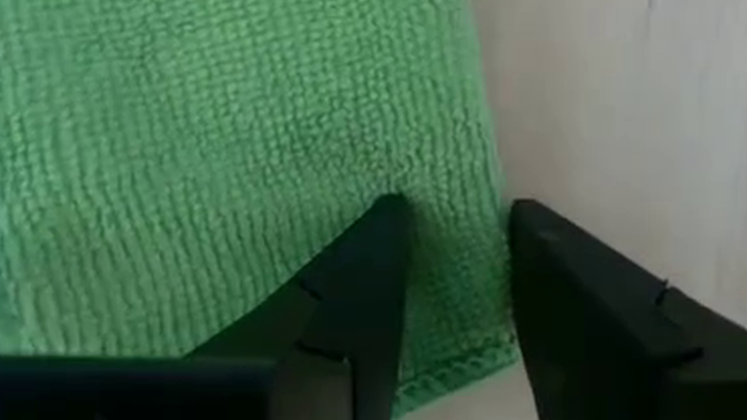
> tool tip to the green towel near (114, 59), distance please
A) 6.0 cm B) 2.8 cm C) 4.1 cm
A
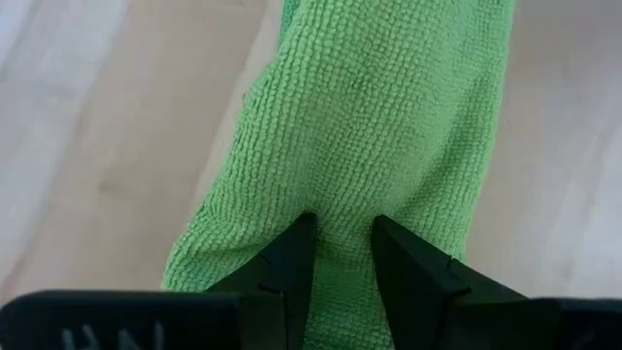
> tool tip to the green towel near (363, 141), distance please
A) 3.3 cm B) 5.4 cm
A
